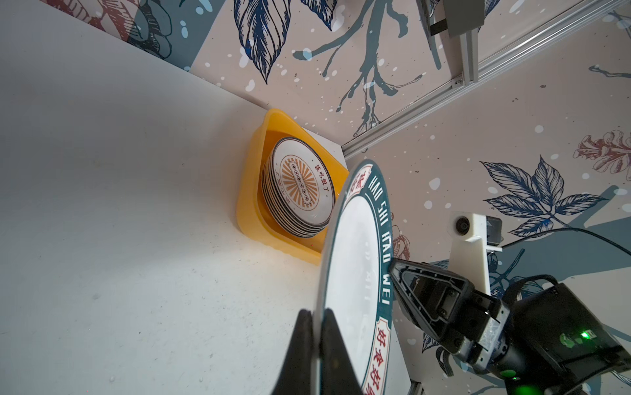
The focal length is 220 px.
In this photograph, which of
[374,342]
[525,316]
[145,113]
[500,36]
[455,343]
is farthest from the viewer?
[500,36]

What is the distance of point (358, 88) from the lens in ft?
1.91

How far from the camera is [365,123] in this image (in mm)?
738

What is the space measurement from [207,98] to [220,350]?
368 millimetres

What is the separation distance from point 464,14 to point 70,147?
445 millimetres

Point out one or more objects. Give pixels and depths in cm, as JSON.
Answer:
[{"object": "lettered plate", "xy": [355, 273], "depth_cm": 17.0}, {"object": "yellow bin", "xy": [249, 191], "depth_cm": 31.9}]

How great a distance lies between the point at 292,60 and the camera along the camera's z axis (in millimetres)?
452

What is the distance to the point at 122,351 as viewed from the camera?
0.21 meters

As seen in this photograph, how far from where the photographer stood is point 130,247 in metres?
0.24

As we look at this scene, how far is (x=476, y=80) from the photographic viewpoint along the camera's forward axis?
592mm

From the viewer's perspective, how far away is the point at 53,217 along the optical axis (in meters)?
0.20

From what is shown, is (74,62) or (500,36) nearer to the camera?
(74,62)

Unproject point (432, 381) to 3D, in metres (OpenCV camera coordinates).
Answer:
(0.341, 0.508, 0.636)

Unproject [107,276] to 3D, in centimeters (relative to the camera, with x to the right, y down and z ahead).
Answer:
(-20.4, 7.7, 21.9)

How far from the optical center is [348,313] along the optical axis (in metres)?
0.16

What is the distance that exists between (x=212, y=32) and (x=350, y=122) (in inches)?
18.01

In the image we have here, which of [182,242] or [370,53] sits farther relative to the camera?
[370,53]

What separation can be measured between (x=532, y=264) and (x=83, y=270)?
2.613 feet
